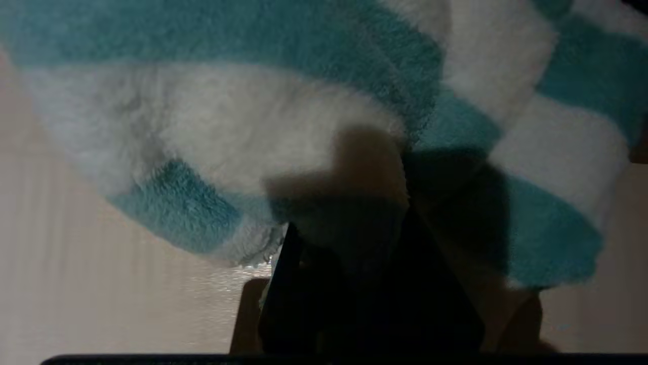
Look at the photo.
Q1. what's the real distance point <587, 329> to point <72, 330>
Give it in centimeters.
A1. About 20.0 centimeters

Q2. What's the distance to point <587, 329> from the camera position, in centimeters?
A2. About 12.6 centimeters

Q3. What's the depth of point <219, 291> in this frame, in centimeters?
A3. About 12.7 centimeters

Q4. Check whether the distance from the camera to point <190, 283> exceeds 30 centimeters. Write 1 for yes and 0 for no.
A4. 0

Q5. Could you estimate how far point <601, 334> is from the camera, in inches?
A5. About 5.0 inches

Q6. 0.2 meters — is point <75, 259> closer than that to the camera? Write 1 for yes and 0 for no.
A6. 1

